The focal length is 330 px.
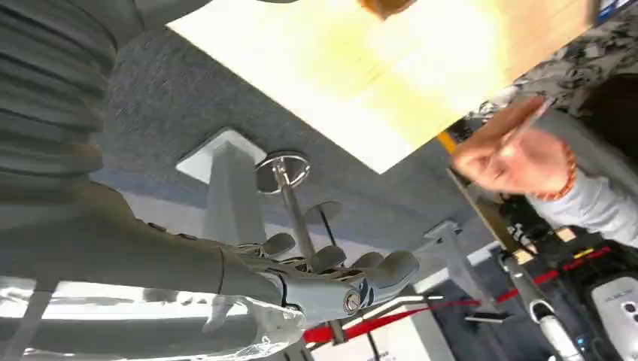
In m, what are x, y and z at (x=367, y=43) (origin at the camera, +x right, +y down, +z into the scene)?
(0.055, -0.160, 0.372)

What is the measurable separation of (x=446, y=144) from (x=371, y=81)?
1896mm

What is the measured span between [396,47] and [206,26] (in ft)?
0.721

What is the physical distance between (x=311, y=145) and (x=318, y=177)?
31.2 cm

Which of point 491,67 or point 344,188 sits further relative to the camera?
point 344,188

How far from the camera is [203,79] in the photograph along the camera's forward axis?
1.177m

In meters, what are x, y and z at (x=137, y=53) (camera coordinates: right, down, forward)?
(-0.577, -0.411, 1.021)

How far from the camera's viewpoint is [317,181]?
6.559 feet

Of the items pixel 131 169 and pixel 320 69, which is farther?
pixel 131 169

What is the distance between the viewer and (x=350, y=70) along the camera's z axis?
1.294 feet

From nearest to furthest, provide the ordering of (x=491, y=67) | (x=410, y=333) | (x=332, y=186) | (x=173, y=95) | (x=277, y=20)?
(x=277, y=20)
(x=491, y=67)
(x=173, y=95)
(x=332, y=186)
(x=410, y=333)

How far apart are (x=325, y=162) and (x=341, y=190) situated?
0.381 m

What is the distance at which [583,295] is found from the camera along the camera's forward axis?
1417 millimetres

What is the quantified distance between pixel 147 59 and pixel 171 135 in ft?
1.129

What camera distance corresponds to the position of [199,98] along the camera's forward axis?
4.050 ft

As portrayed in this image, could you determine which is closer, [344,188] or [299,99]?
[299,99]

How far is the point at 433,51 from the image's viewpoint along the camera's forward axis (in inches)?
16.50

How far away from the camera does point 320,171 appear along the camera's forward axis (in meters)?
1.914

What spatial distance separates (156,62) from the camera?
42.00 inches

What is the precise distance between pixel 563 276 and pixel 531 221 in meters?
0.284

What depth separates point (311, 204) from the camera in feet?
7.185

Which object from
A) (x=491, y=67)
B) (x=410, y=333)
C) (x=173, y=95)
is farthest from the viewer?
(x=410, y=333)

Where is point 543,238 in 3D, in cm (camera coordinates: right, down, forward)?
(108.4, 26.8, 156.2)
